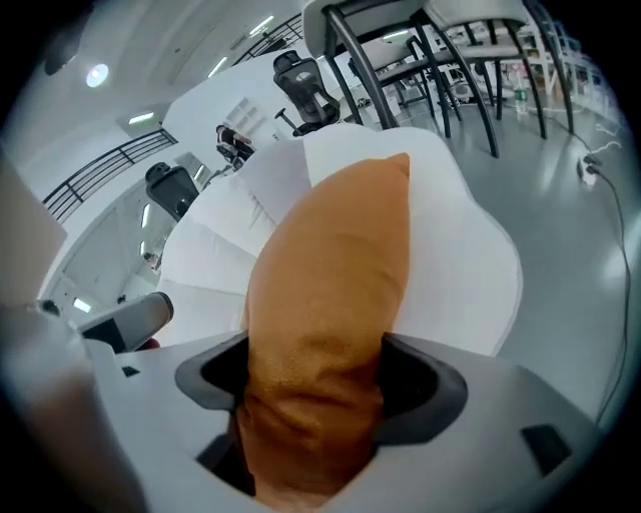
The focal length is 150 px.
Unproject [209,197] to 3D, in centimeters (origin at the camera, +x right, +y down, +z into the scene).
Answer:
(-39.0, -22.2, 45.8)

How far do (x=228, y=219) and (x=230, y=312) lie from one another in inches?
11.63

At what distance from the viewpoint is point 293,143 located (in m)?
0.417

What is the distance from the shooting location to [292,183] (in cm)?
42.5

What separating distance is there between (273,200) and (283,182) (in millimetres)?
65

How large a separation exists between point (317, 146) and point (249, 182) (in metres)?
0.255

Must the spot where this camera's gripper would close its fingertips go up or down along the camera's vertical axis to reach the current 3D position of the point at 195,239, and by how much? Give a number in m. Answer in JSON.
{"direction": "up", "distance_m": 0.118}

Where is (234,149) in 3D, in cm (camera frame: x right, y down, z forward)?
(-153.4, -203.1, 224.3)

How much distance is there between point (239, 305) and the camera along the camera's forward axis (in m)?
0.389

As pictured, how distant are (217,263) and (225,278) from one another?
5.8cm

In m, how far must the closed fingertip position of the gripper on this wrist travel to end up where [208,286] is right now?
0.447

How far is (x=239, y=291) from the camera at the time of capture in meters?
0.415

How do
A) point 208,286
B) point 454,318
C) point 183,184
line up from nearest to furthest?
point 454,318
point 208,286
point 183,184

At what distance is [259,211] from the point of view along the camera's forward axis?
1.535ft

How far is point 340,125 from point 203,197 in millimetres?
515

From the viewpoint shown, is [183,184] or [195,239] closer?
[195,239]

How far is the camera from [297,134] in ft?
4.748

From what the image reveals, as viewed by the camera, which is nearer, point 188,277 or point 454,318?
point 454,318

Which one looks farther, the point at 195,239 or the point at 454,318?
the point at 195,239

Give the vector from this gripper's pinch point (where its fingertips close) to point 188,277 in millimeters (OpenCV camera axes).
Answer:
(-419, 6, 304)

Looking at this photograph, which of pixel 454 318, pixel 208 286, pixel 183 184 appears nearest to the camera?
pixel 454 318

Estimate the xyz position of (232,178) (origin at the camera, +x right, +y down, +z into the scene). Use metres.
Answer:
(-0.305, -0.290, 0.467)

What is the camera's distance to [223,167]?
3.436 metres

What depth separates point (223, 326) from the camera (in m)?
0.348

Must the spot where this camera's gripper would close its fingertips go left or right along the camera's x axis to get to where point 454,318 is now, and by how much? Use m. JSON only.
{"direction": "right", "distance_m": 0.238}

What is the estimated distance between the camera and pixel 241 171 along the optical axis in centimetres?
47.0
